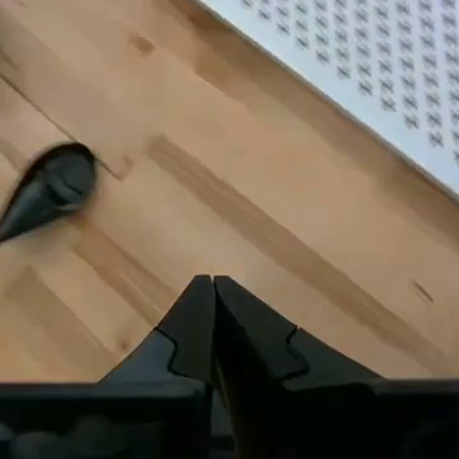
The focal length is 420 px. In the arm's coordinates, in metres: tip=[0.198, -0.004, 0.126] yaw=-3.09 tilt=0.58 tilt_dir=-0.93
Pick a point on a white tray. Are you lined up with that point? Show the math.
White tray: pixel (439, 102)
Where the gripper would land: (282, 287)
Offset right in the image ≈ 0.085 m
Offset up in the image ≈ 0.100 m
Image right, in the arm's axes = (cos(yaw), sin(yaw)) = (cos(-3.09), sin(-3.09)) = (-0.999, -0.052)
Image up, in the arm's axes = (-sin(yaw), cos(yaw)) = (0.052, -0.999)
Move = offset right × image right + offset up × image up = 0.085 × (-0.999, -0.052) + 0.100 × (0.052, -0.999) = (-0.080, -0.104) m
Target = tip + move = (0.198, -0.004) + (-0.080, -0.104) = (0.118, -0.108) m
Length of the move = √((-0.080)² + (-0.104)²) = 0.131 m
Lined up (within 0.02 m)? 0.131 ≥ 0.02, so no
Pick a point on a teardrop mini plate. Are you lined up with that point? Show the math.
Teardrop mini plate: pixel (46, 190)
Where the gripper would land: (282, 287)
Offset right in the image ≈ -0.149 m
Offset up in the image ≈ 0.062 m
Image right, in the arm's axes = (cos(yaw), sin(yaw)) = (cos(-3.09), sin(-3.09)) = (-0.999, -0.052)
Image up, in the arm's axes = (-sin(yaw), cos(yaw)) = (0.052, -0.999)
Move = offset right × image right + offset up × image up = -0.149 × (-0.999, -0.052) + 0.062 × (0.052, -0.999) = (0.152, -0.054) m
Target = tip + move = (0.198, -0.004) + (0.152, -0.054) = (0.350, -0.058) m
Length of the move = √(0.152² + (-0.054)²) = 0.161 m
Lined up (within 0.02 m)? 0.161 ≥ 0.02, so no
